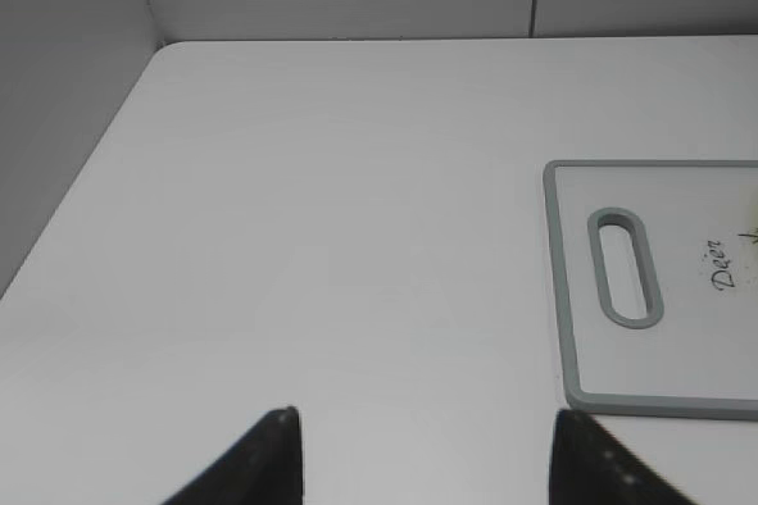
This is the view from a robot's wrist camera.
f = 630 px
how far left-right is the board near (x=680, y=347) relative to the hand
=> For the board near (x=680, y=347): 16.0 centimetres right.
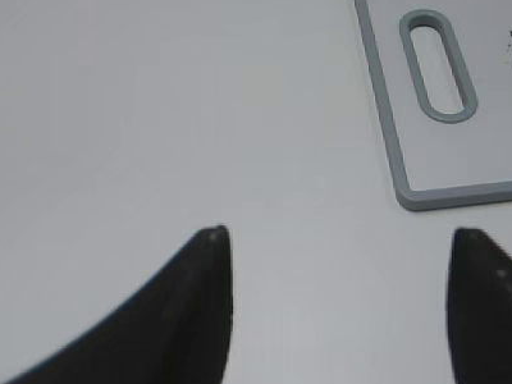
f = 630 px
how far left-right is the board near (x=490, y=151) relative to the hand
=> For the board near (x=490, y=151): 10.0 centimetres right.
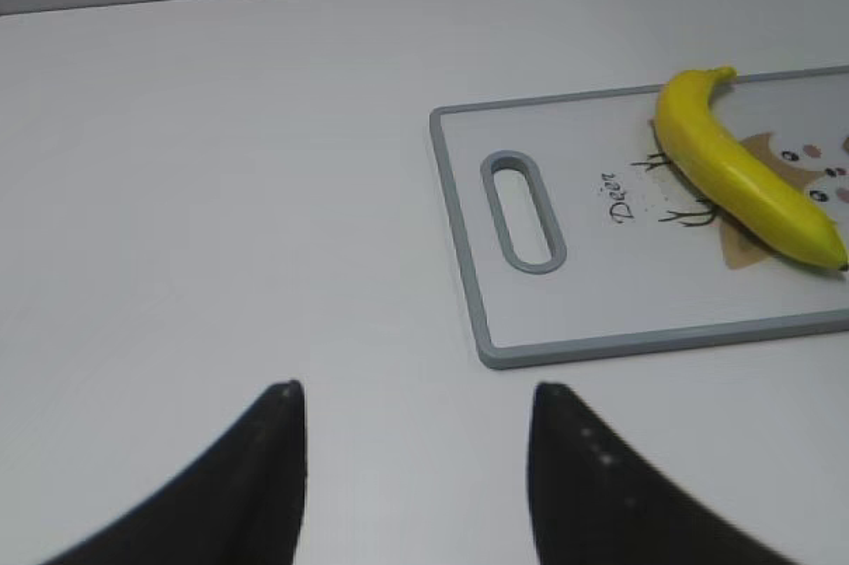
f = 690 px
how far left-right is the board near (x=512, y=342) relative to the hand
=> For the board near (x=512, y=342): 5.8 centimetres right.
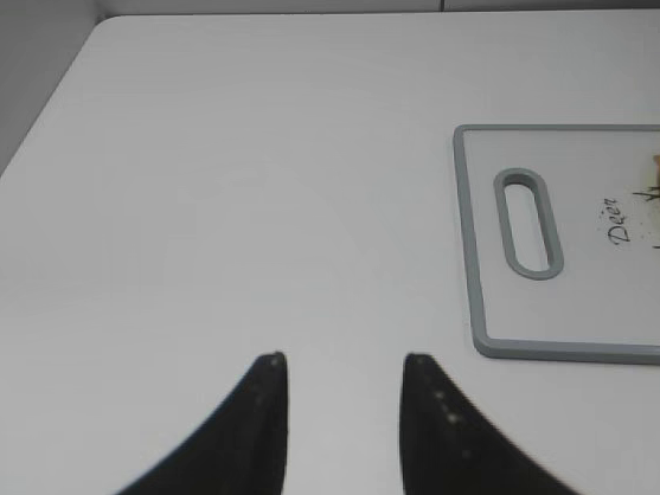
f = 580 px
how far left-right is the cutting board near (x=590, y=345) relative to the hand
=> For the cutting board near (x=590, y=345): 15.8 centimetres right.
